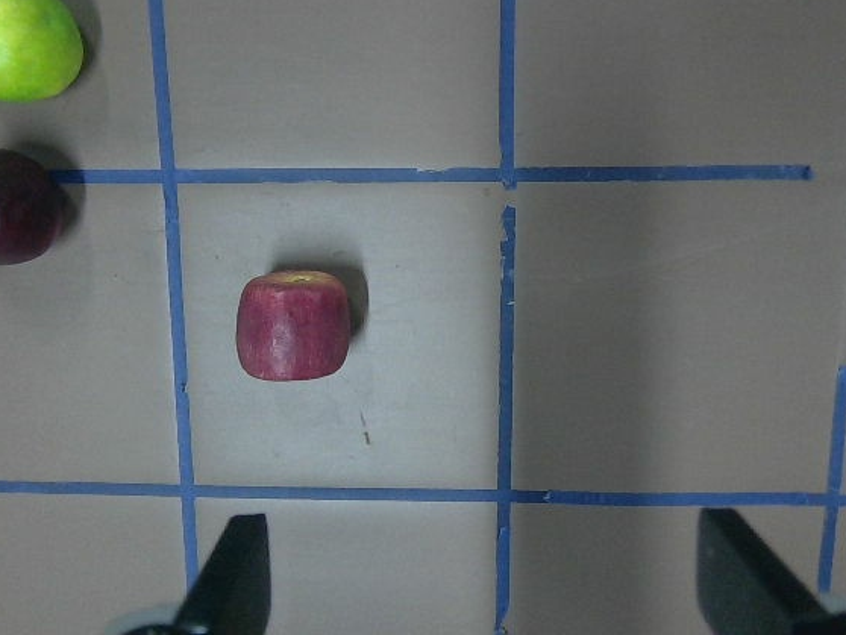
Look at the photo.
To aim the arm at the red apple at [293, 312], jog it 96mm to the left and 2mm up.
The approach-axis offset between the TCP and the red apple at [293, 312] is 280mm.
